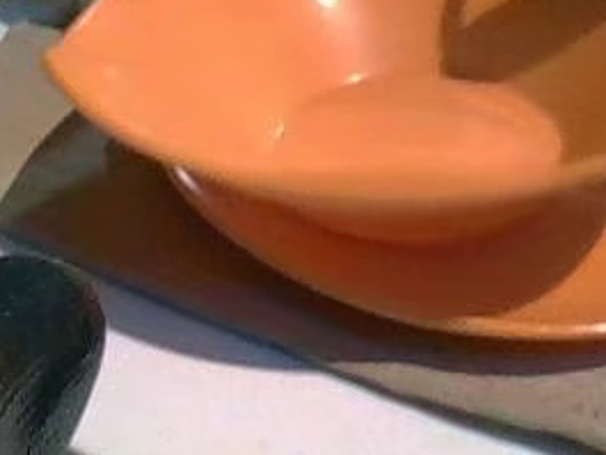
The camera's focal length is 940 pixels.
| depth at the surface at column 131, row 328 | 9.7 in |
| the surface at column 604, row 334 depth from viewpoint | 8.7 in |
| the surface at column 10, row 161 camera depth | 12.4 in |
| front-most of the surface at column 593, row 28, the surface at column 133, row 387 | The surface at column 133, row 387 |
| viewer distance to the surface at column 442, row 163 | 11.3 in |
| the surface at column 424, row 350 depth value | 9.1 in |
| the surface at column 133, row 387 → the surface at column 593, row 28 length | 7.1 in |
